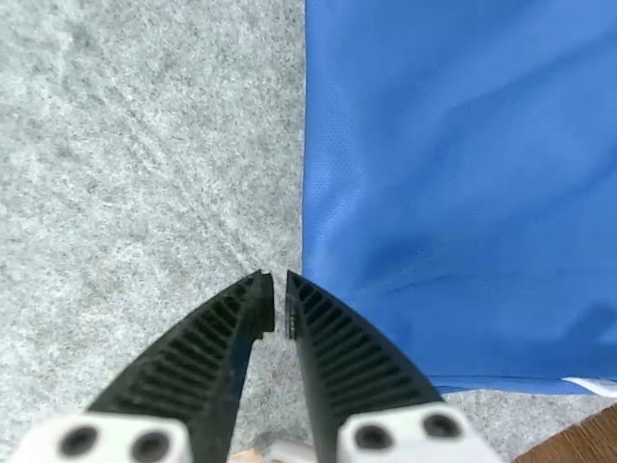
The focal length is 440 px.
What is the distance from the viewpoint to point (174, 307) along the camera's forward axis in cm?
20.8

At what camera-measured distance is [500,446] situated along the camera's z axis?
0.746 feet

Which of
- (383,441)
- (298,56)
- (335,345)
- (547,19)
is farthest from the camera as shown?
(298,56)

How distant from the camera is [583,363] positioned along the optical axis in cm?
16.7

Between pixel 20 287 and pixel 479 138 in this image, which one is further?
pixel 20 287

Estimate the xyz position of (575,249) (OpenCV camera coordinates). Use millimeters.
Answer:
(98, 9, 159)

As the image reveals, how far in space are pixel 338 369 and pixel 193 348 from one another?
0.107 ft

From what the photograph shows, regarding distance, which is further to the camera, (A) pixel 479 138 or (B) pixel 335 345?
(A) pixel 479 138

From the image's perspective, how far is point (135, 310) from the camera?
20.9 centimetres

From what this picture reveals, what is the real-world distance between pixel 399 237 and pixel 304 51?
0.080 meters

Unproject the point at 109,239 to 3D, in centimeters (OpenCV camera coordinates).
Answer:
(-8.7, 0.6, 19.8)

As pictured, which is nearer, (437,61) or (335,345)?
(335,345)

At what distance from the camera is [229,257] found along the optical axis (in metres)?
0.199

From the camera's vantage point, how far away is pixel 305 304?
11.9cm

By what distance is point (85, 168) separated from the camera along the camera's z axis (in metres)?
0.187

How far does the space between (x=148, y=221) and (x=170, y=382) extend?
118 mm

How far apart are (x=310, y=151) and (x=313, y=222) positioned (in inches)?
1.00

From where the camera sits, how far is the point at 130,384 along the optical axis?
0.088m

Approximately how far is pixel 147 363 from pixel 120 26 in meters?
0.134

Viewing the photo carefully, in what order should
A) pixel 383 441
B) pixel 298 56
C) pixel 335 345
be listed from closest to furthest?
1. pixel 383 441
2. pixel 335 345
3. pixel 298 56

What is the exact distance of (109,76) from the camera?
174mm

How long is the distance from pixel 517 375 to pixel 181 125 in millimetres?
163

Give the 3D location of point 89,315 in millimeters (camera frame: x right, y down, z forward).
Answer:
(-102, 43, 211)
